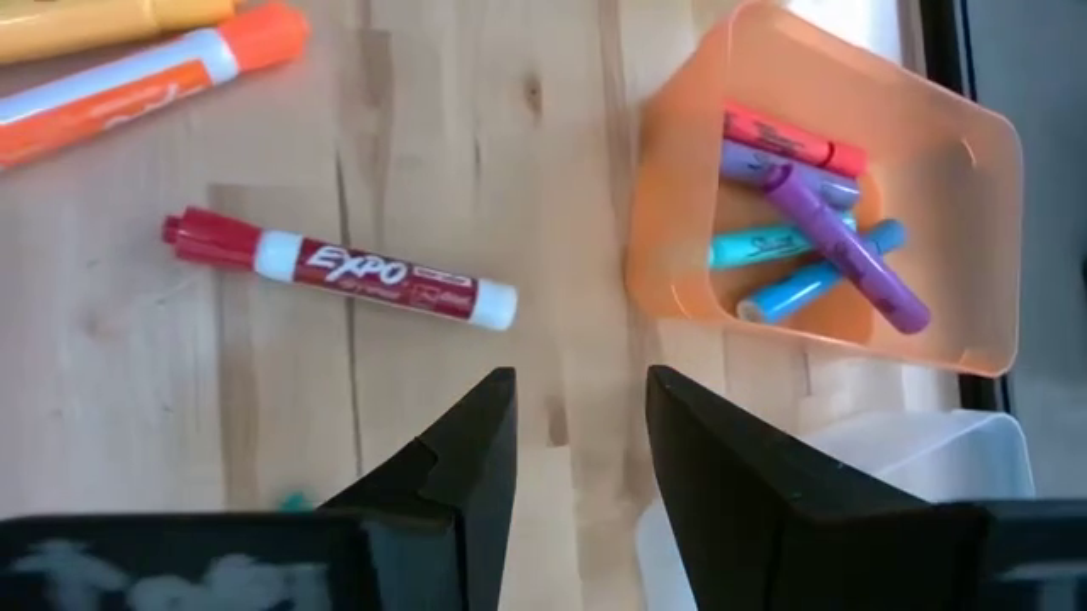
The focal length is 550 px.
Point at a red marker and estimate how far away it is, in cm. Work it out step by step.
Position in the image: (216, 240)
Endpoints: (163, 227), (516, 307)
Size in pixels = sqrt((516 - 163)^2 + (307 - 227)^2) = 362 px
Real size: about 12.1 cm
Distance from the camera = focal length * real size / size in pixels = 550 * 12.1 / 362 = 18.4 cm
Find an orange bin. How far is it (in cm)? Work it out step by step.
Position in the image: (941, 184)
Endpoints: (640, 146), (1021, 216)
Size in pixels = sqrt((1021 - 640)^2 + (216 - 146)^2) = 387 px
Real size: about 19.2 cm
Distance from the camera = focal length * real size / size in pixels = 550 * 19.2 / 387 = 27.3 cm
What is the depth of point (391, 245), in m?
0.215
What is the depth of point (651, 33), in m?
0.270
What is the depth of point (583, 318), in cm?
24.5
